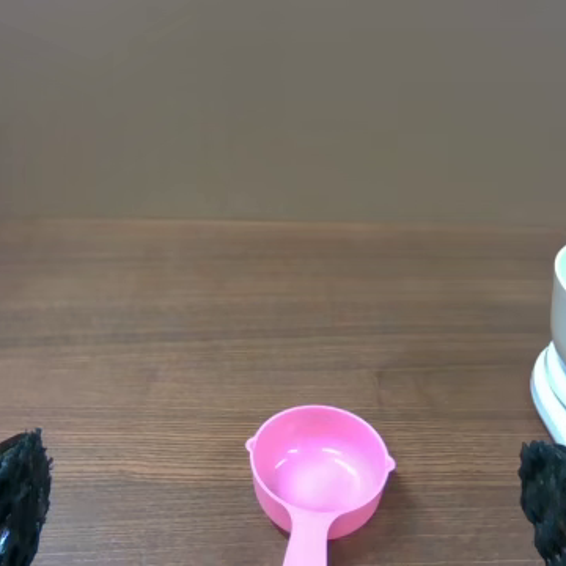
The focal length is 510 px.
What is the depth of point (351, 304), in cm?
46.3
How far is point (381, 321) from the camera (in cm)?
43.9
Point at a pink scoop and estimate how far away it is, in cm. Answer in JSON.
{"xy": [323, 464], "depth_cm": 30.1}
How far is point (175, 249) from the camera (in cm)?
54.7
